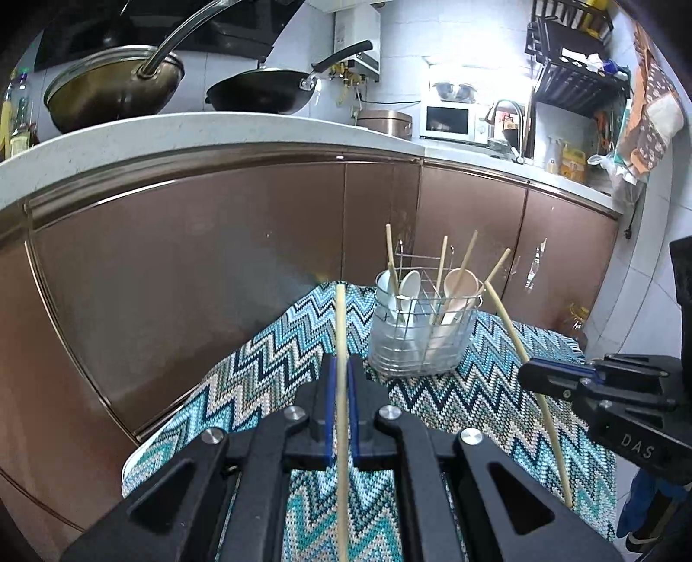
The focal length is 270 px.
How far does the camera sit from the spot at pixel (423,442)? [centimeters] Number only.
6.4
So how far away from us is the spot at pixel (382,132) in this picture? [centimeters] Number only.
122.4
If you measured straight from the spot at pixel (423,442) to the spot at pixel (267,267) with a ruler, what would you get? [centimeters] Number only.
39.8
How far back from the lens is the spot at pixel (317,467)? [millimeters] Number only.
68
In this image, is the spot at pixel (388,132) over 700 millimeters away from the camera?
yes
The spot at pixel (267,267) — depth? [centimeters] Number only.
42.6
